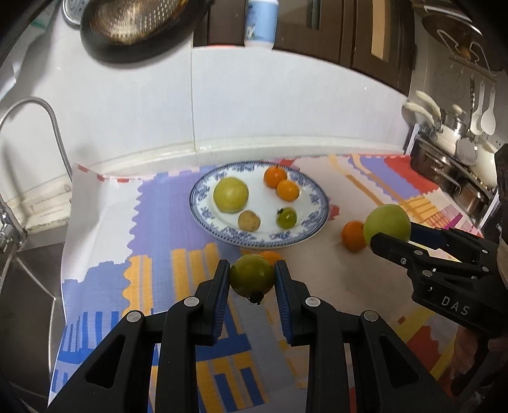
Prompt: At the same distance, could all of the large green fruit located at 251,275 be captured in a frame sized to just contain the big yellow-green fruit located at 230,192?
Response: yes

Prompt: If a robot cleared objects in order of distance from the camera, farthest first, would the large green fruit located at 251,275 be cleared before the big yellow-green fruit located at 230,192?
Response: no

Prompt: If a flash went off at the camera, which object would its light reach last, the large green fruit located at 251,275 or the big yellow-green fruit located at 230,192?
Response: the big yellow-green fruit

Prompt: Would you advise leaving a smaller empty area for the large green fruit located at 251,275 than for the big yellow-green fruit located at 230,192 on a desk?
Response: yes

